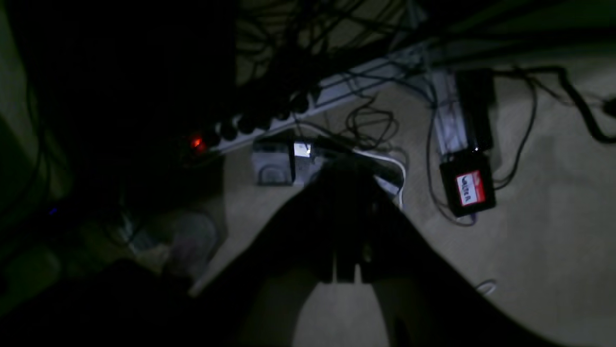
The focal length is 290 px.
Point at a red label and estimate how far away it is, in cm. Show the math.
Location: (467, 185)
Edges: (467, 172), (474, 204)
Span in the image = √((474 − 467)² + (204 − 172)²) = 33 px
True span ≈ 7.3 cm
Distance from the camera = focal length × true span ÷ span in the image = 290 × 7.3 ÷ 33 = 64.2 cm
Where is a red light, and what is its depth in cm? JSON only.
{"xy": [198, 142], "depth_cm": 61.0}
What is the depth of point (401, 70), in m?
0.575
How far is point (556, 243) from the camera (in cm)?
76.7
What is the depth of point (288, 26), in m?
0.578
